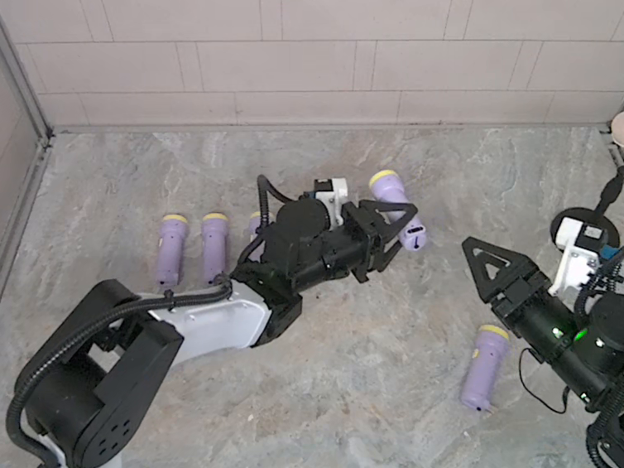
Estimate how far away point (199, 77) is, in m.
1.16
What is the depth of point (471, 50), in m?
1.12
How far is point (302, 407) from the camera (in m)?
0.86
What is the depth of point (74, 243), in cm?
103.5
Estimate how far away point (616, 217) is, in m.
1.07
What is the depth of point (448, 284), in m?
0.99
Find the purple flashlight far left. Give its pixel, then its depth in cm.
(175, 225), 100.4 cm
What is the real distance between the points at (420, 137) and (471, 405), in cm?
52.8
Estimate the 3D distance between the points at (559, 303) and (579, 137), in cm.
66.3
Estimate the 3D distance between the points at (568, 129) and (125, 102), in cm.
88.1
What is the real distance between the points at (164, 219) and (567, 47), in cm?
78.7
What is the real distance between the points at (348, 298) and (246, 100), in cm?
45.5
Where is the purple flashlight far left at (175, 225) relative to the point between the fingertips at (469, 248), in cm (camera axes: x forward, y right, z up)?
29.4, -40.7, 0.3
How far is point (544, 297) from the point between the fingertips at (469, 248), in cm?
10.4
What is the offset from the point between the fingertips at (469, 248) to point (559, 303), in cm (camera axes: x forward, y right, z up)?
-7.5, 7.4, -4.8
